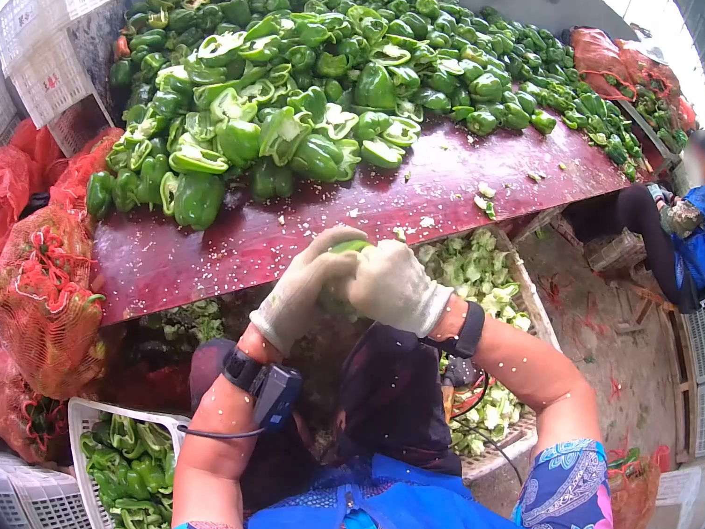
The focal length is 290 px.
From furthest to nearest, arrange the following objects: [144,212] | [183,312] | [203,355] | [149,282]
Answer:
1. [183,312]
2. [144,212]
3. [149,282]
4. [203,355]

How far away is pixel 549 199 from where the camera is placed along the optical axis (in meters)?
0.598

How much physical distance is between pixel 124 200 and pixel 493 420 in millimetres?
913

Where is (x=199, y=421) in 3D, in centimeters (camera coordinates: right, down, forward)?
(-17.3, 17.7, 25.7)

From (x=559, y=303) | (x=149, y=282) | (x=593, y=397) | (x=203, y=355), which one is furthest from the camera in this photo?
(x=559, y=303)

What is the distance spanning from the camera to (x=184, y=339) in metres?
0.732

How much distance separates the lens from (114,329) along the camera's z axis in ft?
1.763

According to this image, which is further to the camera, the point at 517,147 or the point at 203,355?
the point at 517,147

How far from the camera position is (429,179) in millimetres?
583

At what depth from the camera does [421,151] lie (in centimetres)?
62.4

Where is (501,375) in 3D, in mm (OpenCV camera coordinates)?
(165, 125, 273)

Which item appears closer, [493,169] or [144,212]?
[144,212]

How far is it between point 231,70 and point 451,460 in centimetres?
88.6

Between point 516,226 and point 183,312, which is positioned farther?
point 516,226

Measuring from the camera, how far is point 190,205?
1.410ft

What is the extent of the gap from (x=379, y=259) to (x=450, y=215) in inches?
12.53

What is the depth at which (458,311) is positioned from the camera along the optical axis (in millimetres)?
289

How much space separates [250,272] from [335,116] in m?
0.356

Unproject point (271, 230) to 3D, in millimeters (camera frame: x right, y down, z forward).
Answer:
(-146, -61, 503)

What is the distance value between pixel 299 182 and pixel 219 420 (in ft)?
1.444

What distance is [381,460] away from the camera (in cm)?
34.6

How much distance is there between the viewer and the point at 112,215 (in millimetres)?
491

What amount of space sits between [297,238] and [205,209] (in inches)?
6.87
